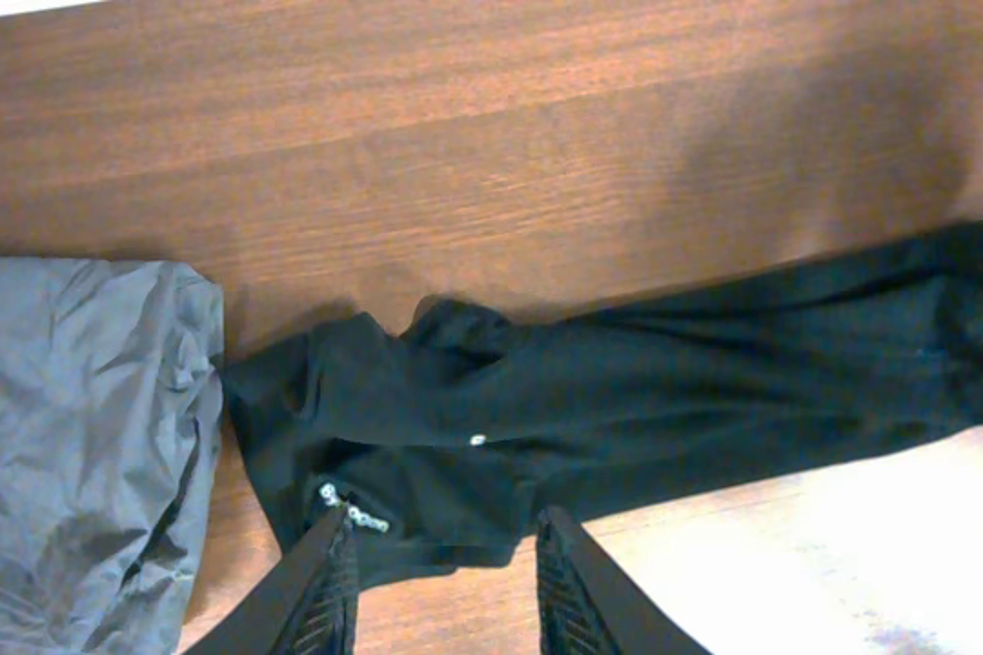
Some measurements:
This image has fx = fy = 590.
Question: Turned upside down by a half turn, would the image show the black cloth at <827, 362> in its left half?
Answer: yes

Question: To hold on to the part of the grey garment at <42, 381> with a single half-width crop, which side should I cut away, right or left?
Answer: right

